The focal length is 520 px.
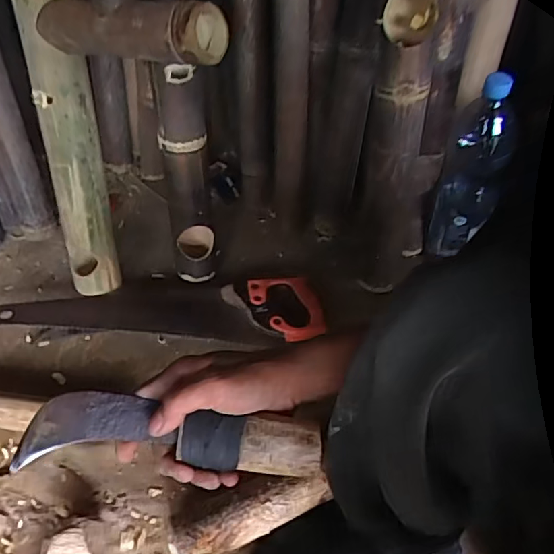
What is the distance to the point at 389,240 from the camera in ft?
2.650

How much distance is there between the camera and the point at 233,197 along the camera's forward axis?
0.947 metres

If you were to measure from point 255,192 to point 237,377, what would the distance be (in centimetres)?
57.3

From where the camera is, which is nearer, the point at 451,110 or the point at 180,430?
the point at 180,430

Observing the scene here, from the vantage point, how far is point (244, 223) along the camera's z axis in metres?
0.940

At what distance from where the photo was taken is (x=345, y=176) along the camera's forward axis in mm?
875

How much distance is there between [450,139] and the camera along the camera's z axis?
2.456 ft

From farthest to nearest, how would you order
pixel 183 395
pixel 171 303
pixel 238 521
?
pixel 171 303, pixel 238 521, pixel 183 395

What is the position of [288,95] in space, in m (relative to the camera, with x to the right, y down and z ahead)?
(0.017, -0.284, 0.812)

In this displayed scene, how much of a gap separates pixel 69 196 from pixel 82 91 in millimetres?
144

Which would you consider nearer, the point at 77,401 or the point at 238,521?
the point at 77,401

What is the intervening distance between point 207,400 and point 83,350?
471 millimetres

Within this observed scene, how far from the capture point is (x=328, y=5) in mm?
726

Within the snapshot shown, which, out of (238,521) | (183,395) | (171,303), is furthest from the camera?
(171,303)

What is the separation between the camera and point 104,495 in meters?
0.672

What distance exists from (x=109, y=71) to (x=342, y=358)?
2.319ft

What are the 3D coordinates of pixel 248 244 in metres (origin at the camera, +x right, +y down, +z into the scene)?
(-0.051, -0.058, 0.923)

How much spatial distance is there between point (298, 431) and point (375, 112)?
1.777 ft

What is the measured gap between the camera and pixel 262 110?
2.683ft

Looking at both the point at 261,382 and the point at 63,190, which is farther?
the point at 63,190

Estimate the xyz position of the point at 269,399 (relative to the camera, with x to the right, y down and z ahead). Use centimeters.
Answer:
(-0.6, 9.9, 41.7)

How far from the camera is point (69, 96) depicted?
0.653 metres

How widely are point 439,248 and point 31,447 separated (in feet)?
2.159
